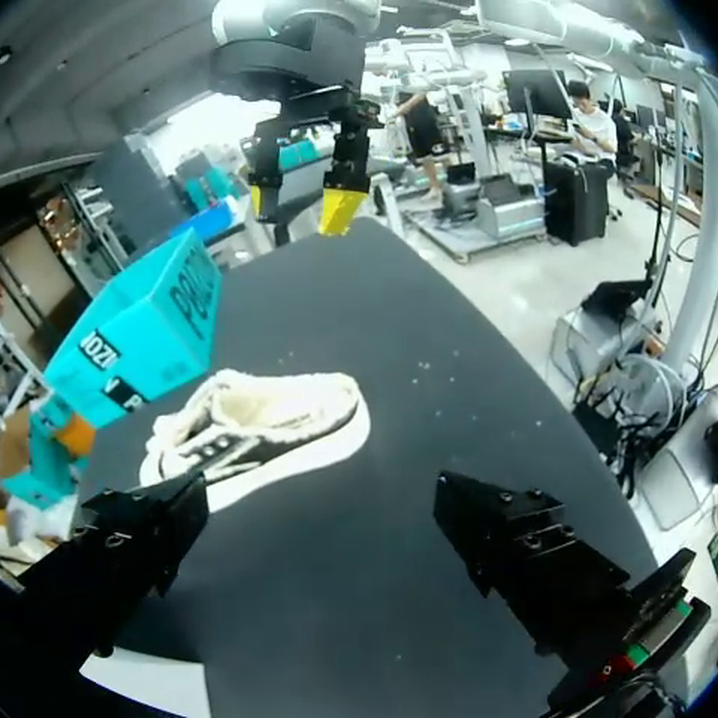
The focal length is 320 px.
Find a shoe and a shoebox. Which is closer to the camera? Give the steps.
Shoe: at (246, 430), depth ≈ 23.9 cm
Shoebox: at (139, 343), depth ≈ 41.3 cm
Compare the depths: 23.9 < 41.3
Answer: shoe
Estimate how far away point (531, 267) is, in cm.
145.5
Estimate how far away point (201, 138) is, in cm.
386.7
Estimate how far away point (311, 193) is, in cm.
119.4
